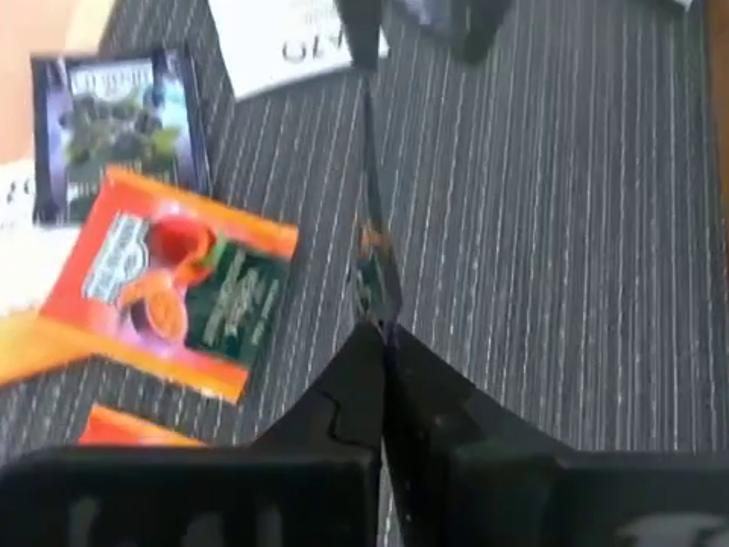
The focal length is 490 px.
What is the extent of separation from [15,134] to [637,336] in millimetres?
258

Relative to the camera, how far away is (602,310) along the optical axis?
19.7cm

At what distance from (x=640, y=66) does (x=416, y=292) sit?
0.149m

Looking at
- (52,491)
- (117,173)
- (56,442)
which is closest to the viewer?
(52,491)

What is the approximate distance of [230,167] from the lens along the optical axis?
0.644 ft

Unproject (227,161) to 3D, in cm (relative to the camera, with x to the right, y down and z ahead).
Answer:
(-5.6, -4.5, 19.7)

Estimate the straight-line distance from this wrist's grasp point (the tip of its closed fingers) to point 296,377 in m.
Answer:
0.075

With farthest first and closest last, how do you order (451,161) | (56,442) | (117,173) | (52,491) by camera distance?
(451,161), (117,173), (56,442), (52,491)

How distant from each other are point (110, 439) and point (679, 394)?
0.206m

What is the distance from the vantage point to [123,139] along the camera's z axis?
0.626 ft

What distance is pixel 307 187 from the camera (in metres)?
0.197

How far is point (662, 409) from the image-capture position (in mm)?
190

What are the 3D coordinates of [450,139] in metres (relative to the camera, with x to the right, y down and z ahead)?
(0.035, -0.056, 0.209)

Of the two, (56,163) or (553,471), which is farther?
(56,163)

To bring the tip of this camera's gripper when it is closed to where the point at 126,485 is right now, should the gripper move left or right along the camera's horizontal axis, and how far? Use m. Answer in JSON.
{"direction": "left", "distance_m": 0.020}

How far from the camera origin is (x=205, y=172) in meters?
0.193

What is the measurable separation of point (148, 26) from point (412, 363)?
0.201 metres

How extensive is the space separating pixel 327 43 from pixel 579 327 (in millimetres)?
156

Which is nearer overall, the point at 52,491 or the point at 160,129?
the point at 52,491

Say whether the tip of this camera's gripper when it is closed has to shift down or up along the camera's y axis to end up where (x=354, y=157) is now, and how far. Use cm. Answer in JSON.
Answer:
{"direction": "up", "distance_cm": 6.6}

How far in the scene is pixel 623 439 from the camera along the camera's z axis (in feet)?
0.606

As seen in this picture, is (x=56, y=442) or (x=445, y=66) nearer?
(x=56, y=442)

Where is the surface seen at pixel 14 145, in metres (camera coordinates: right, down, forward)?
(-0.140, -0.052, 0.189)

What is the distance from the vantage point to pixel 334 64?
8.35 inches

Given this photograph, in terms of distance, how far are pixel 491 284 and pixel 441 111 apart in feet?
0.251

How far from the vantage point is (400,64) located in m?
0.216

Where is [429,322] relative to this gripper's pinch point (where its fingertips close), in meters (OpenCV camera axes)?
(0.021, 0.000, 0.078)
